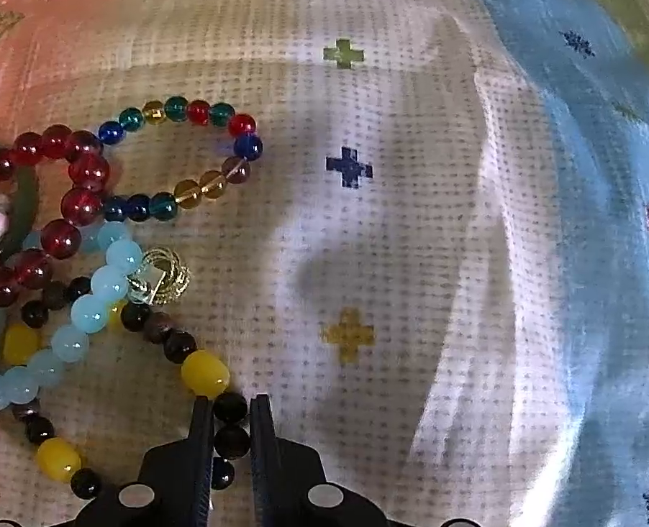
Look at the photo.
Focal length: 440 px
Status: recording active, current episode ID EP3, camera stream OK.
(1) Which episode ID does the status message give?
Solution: Episode EP3
(2) Which is closer to the camera if you compare pixel (67,170) and pixel (527,487)? Use a full sentence.
Solution: Comparing pixel (67,170) and pixel (527,487), the smaller distance from the camera belongs to pixel (527,487).
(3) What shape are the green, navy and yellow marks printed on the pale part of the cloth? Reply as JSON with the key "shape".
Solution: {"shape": "plus sign"}
(4) how about the small gold filigree charm at (161,283), is it farther than 20 cm from the camera
Return a boolean.
Solution: False
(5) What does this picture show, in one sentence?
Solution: Several strings of colourful beads lie on a patterned cloth, with a black two-jaw gripper reaching in from the bottom edge.
(6) pixel (85,10) vs pixel (15,402), which is further away
Use a full sentence.
Solution: As for pixel (85,10) and pixel (15,402), the farther away is pixel (85,10).
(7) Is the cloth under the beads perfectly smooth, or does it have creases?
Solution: The cloth has creases in it.
